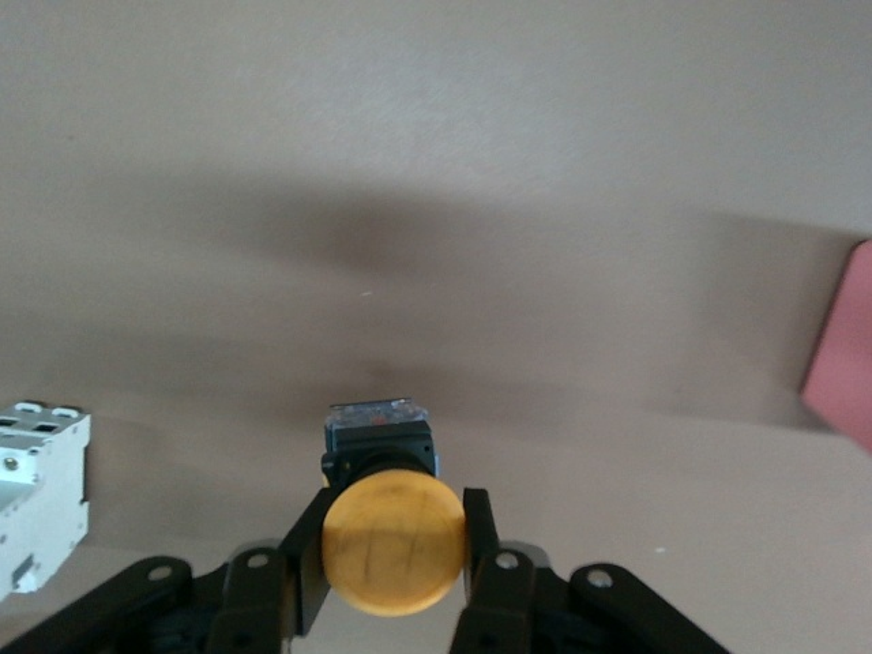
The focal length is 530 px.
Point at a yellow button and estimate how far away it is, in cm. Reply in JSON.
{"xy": [395, 527], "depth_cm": 13.3}
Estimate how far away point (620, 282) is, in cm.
26.9
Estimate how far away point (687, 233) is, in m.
0.265
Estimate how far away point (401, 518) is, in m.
0.133
